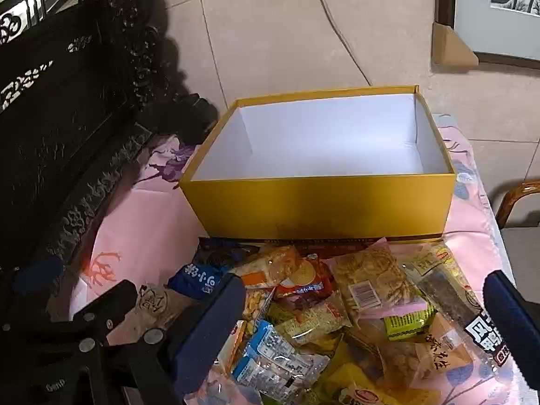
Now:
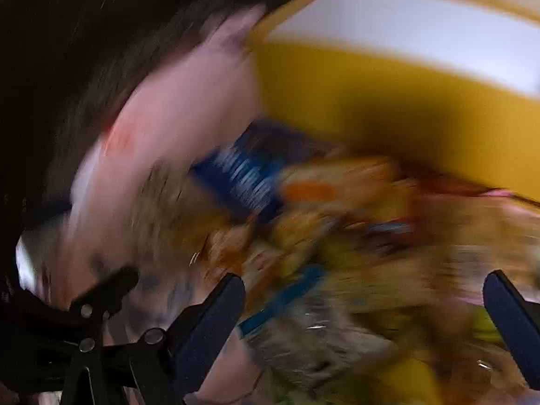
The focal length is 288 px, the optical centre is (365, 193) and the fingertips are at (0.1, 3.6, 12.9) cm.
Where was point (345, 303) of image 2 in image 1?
[290, 338]
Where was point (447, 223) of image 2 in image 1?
[342, 273]
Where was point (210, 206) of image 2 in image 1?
[190, 305]
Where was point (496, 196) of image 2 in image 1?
[383, 242]
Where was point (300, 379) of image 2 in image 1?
[281, 396]
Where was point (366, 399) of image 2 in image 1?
[322, 394]
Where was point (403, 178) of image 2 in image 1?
[308, 253]
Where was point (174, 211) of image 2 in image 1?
[166, 315]
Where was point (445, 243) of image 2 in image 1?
[345, 286]
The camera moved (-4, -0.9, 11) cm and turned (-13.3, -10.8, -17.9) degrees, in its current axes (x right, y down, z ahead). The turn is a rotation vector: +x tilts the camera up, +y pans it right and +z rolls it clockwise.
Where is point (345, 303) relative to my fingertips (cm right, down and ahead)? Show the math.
Match in image 1: (290, 338)
Lens distortion: too large to triangulate
Depth ~ 16.6 cm
Right of the camera ~ -1.2 cm
Down from the camera ~ 6.7 cm
From the fingertips = (right, down, depth) - fingertips = (-1.2, 6.7, 16.6) - (0.1, 3.6, 12.9) = (-1.3, 3.1, 3.7) cm
Between the fingers? no
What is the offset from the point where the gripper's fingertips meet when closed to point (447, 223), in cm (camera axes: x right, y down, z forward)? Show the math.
Match in image 1: (342, 273)
Lens distortion: small
Corrected for the turn = (342, 273) rotated by (13.3, 10.8, 17.9) degrees = (383, 203)
Parallax in x = 383 - 447 = -64 px
Pixels from centre = 383 - 365 = 18 px
Depth = (focal length * move right - pixels from centre * move ahead) / parallax = (288 * (-4) - 18 * 11) / (-64) = (-1152 - 198) / (-64) = -1350 / (-64) = 21.1 cm
Right of the camera ~ 6.2 cm
Down from the camera ~ 2.3 cm
From the fingertips = (right, down, depth) - fingertips = (6.2, 2.3, 21.1) - (0.1, 3.6, 12.9) = (6.1, -1.3, 8.2) cm
Between the fingers? no
